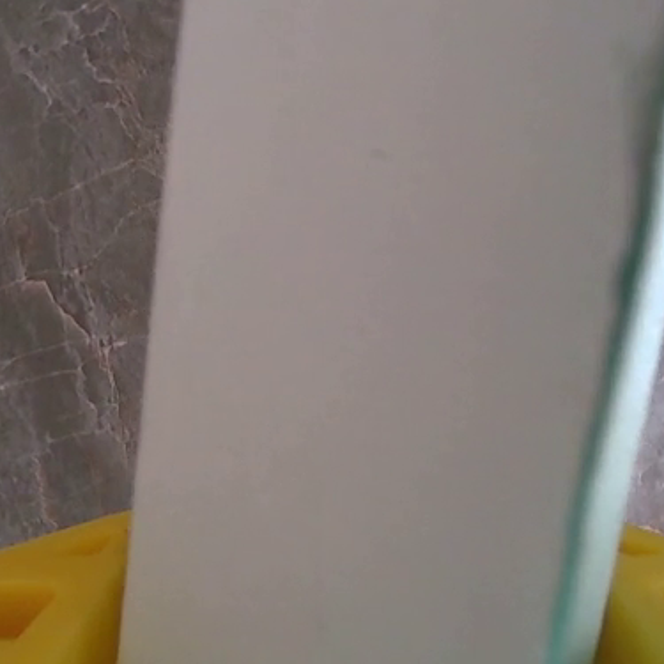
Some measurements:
(1) How far laterally do the gripper fingers have to travel to be aligned with the paper box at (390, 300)?
Solution: Right 0.3 centimetres
(2) For the hand to aim right at the paper box, up or down according to its camera?
(A) up (B) down
Solution: A
(3) camera to the paper box distance pls
(A) 5.9 centimetres (B) 3.2 centimetres (C) 20.4 centimetres (D) 10.9 centimetres
Solution: A
